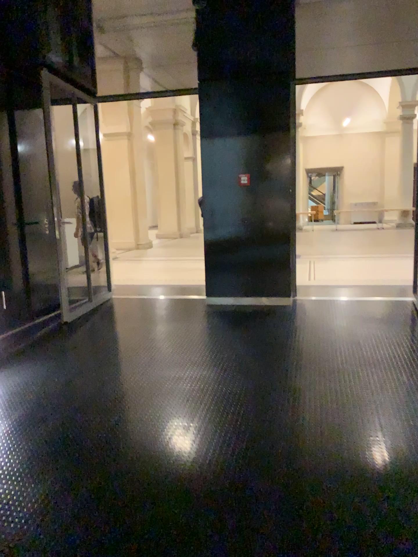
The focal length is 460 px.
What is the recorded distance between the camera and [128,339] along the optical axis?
4.58 m

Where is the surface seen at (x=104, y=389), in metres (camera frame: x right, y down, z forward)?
(-0.78, 0.84, 3.45)

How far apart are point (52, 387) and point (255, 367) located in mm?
1571

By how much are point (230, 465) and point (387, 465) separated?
2.67 feet

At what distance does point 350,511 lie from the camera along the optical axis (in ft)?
6.83

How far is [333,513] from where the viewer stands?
2.08 meters

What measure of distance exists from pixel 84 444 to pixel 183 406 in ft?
2.24

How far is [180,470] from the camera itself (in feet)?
8.02

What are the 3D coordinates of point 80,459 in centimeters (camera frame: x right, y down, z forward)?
(-72, 102, 258)

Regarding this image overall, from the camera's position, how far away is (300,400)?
10.2 ft

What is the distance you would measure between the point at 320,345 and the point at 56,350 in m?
2.47

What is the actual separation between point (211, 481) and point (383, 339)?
7.94ft

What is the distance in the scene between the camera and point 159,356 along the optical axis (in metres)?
4.04

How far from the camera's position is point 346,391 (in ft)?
10.5

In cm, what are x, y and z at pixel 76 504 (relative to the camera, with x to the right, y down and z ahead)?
(-64, 109, 222)

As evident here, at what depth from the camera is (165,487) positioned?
231 centimetres

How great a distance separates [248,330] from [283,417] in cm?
168

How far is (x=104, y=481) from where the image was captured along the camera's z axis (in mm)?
2383
